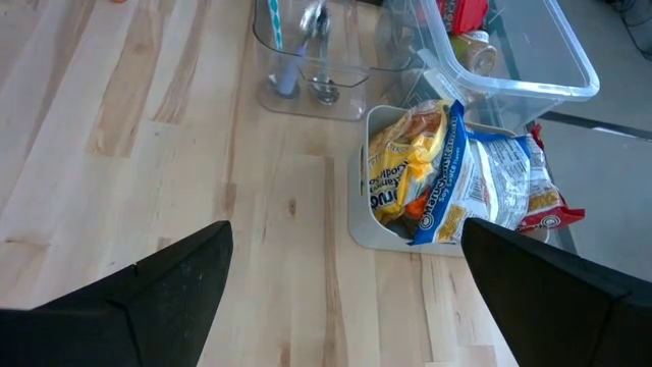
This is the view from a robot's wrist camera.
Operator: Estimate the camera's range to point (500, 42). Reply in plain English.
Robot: The distance between the lens and point (500, 42) is 0.46 meters.
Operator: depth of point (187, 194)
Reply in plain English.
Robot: Point (187, 194) is at a depth of 0.34 meters.
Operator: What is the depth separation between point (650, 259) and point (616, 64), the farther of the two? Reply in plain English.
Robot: How much farther point (616, 64) is than point (650, 259) from the camera: 0.74 meters.
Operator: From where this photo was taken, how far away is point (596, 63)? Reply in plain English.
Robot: Point (596, 63) sits 2.34 meters from the camera.
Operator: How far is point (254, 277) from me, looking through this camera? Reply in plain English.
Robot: Relative to the camera, point (254, 277) sits at a depth of 0.32 meters.
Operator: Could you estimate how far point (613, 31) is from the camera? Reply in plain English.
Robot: Point (613, 31) sits 2.62 meters from the camera.
